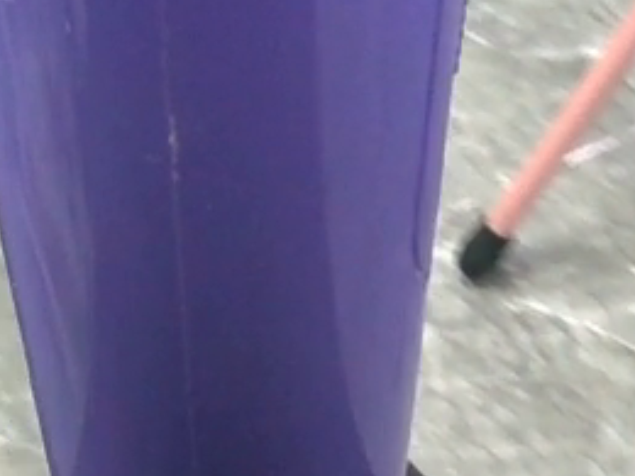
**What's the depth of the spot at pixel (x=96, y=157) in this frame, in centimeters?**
6.6 cm, roughly.

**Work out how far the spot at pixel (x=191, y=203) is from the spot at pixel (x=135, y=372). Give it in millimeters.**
Close to 15 mm.

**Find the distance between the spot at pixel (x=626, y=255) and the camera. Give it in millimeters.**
I'd say 494 mm.

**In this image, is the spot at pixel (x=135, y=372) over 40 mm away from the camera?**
yes

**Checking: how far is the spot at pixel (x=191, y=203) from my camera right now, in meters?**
Maybe 0.067 m.

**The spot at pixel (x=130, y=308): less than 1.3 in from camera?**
no

